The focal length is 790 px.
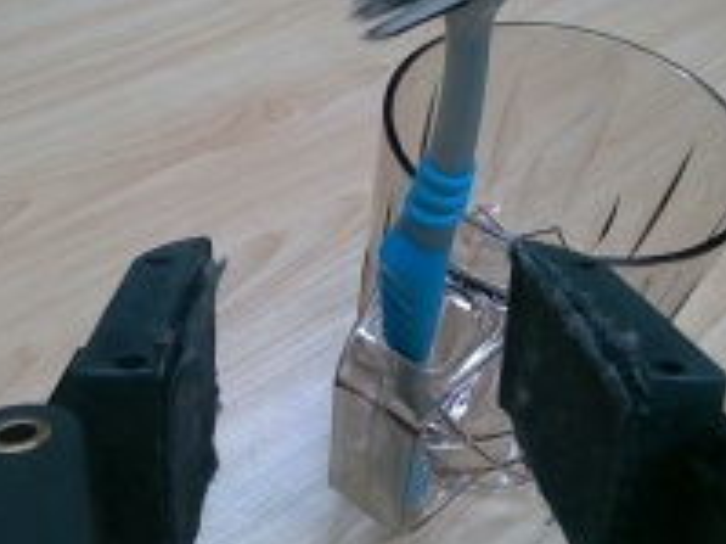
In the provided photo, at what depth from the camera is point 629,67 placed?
20.1cm

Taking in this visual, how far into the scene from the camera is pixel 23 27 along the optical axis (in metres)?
0.34

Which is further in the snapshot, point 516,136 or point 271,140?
point 271,140

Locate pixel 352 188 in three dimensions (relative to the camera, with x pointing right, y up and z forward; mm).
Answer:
(-5, 31, 296)

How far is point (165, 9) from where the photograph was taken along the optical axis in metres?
0.36

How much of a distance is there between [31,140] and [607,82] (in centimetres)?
20.8

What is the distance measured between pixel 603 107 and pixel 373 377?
0.10 metres

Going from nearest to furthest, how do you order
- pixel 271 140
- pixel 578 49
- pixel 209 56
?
pixel 578 49, pixel 271 140, pixel 209 56

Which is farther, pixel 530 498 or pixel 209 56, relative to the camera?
pixel 209 56

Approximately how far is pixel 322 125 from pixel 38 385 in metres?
0.15

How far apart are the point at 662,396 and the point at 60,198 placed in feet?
0.80

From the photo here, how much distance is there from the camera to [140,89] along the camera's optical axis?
0.32m

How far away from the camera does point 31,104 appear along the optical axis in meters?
0.31

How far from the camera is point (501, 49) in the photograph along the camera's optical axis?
208mm

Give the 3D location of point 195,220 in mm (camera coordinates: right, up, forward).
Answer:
(-60, 18, 277)

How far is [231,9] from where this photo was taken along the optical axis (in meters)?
0.36

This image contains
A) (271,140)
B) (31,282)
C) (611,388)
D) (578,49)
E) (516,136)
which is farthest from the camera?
(271,140)

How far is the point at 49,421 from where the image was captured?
2.66 inches

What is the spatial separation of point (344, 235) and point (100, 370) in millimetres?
209

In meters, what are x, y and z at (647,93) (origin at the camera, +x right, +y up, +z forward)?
(0.069, 0.044, 0.201)

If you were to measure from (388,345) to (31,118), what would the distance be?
22.0 cm

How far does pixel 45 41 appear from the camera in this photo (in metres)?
0.33

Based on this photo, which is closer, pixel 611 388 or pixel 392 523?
pixel 611 388
